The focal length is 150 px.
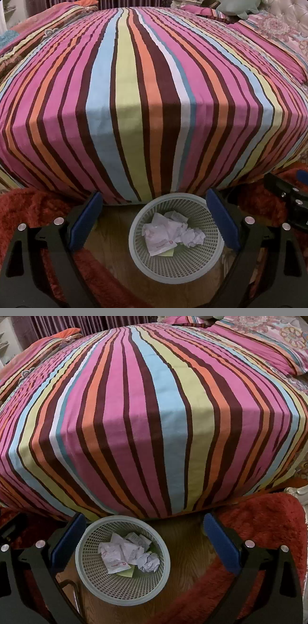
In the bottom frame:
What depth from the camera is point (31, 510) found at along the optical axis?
29.8 cm

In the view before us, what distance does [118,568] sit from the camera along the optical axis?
0.364 metres

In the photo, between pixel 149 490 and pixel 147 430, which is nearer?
pixel 147 430

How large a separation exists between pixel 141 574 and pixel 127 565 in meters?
0.088

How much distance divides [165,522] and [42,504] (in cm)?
44.6

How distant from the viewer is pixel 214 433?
172 millimetres

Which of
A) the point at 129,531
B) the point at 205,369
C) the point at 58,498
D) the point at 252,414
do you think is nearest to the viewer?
the point at 252,414

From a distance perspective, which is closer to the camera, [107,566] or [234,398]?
[234,398]

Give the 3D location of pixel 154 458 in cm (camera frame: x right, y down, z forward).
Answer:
(0.0, -1.5, 19.5)

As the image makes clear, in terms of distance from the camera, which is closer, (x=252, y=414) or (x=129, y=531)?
(x=252, y=414)

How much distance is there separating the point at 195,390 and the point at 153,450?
9.8 cm

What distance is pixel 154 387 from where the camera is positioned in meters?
0.169

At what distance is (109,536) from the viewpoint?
42.1 centimetres

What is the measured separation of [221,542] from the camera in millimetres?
80

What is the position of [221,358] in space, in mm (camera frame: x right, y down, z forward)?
(154, -248, 226)

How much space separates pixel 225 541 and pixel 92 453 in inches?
6.75

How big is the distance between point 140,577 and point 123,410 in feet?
1.595

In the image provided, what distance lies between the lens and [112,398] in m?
0.166

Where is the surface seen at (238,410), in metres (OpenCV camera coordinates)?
(0.111, -0.077, 0.156)

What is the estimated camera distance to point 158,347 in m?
0.260

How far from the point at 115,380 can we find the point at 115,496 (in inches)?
7.88

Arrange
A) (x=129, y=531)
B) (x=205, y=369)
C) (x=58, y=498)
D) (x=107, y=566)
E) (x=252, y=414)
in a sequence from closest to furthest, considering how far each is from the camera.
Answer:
(x=252, y=414), (x=205, y=369), (x=58, y=498), (x=107, y=566), (x=129, y=531)

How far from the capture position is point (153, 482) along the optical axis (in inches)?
9.41
